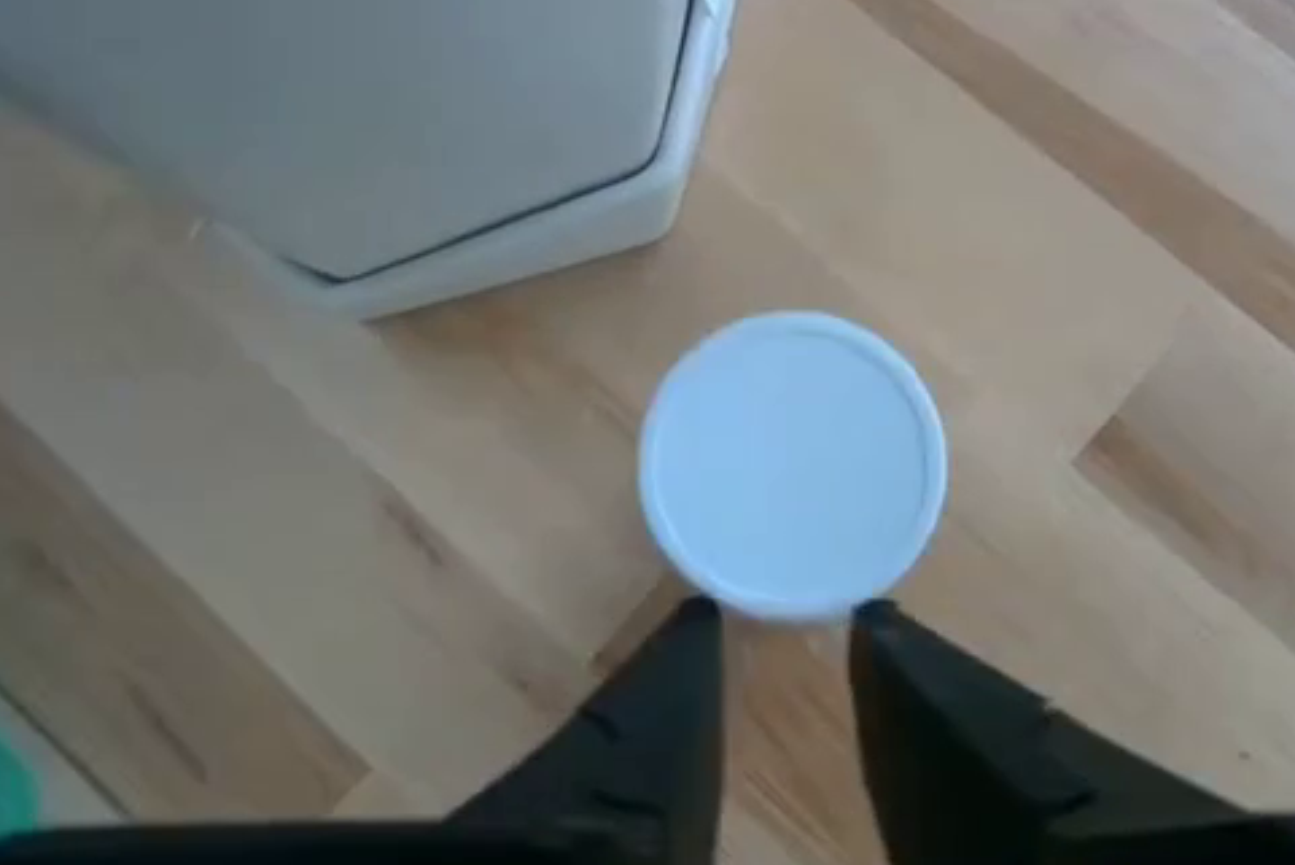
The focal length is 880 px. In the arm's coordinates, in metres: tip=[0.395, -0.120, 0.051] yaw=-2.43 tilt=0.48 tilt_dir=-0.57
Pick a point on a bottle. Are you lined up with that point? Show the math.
Bottle: pixel (798, 459)
Going straight down, the gripper lands at: (802, 630)
Offset right in the picture ≈ 0.001 m
Offset up in the picture ≈ 0.019 m
Picture right, in the arm's axes = (cos(yaw), sin(yaw)) = (cos(-2.43), sin(-2.43)) = (-0.757, -0.653)
Picture up, in the arm's axes = (-sin(yaw), cos(yaw)) = (0.653, -0.757)
Move = offset right * picture right + offset up * picture up = 0.001 * (-0.757, -0.653) + 0.019 * (0.653, -0.757) = (0.012, -0.015) m
New position = tip + move = (0.395, -0.120) + (0.012, -0.015) = (0.407, -0.135) m
Length of the move = sqrt(0.012^2 + (-0.015)^2) = 0.019 m
Lined up (within 0.02 m)? 0.019 < 0.02, so yes
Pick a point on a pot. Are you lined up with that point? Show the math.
Pot: pixel (378, 130)
Going straight down, the gripper lands at: (802, 630)
Offset right in the picture ≈ -0.049 m
Offset up in the picture ≈ 0.059 m
Picture right, in the arm's axes = (cos(yaw), sin(yaw)) = (cos(-2.43), sin(-2.43)) = (-0.757, -0.653)
Picture up, in the arm's axes = (-sin(yaw), cos(yaw)) = (0.653, -0.757)
Move = offset right * picture right + offset up * picture up = -0.049 * (-0.757, -0.653) + 0.059 * (0.653, -0.757) = (0.076, -0.013) m
New position = tip + move = (0.395, -0.120) + (0.076, -0.013) = (0.471, -0.133) m
Length of the move = sqrt(0.076^2 + (-0.013)^2) = 0.077 m
Lined up (within 0.02 m)? 0.077 >= 0.02, so no
